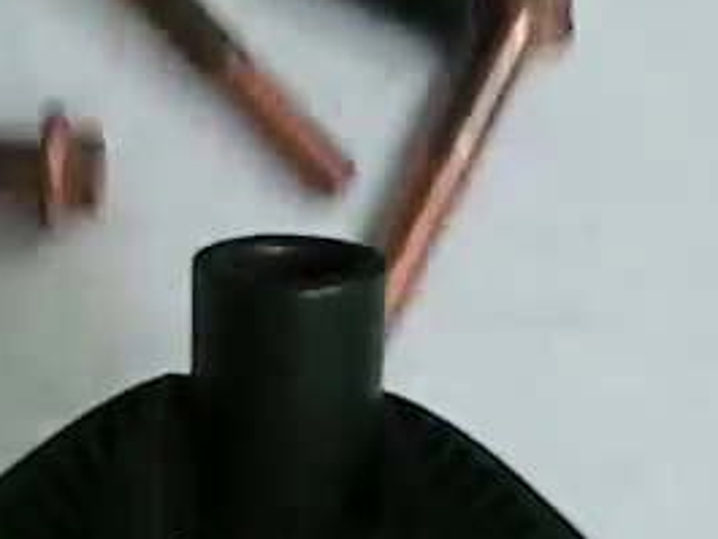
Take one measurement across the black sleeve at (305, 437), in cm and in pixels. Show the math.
Actual size: about 1.8 cm
Opposite edges: (205, 436), (376, 438)
Size in pixels = sqrt((376 - 205)^2 + (438 - 436)^2) = 171 px
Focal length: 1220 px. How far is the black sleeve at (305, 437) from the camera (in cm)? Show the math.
Distance from the camera = focal length * actual size / size in pixels = 1220 * 1.8 / 171 = 12.8 cm
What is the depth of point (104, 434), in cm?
12.7
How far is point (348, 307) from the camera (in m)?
0.123
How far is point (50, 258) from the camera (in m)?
0.207
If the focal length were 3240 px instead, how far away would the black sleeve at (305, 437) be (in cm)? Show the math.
Distance from the camera = focal length * actual size / size in pixels = 3240 * 1.8 / 171 = 34.1 cm
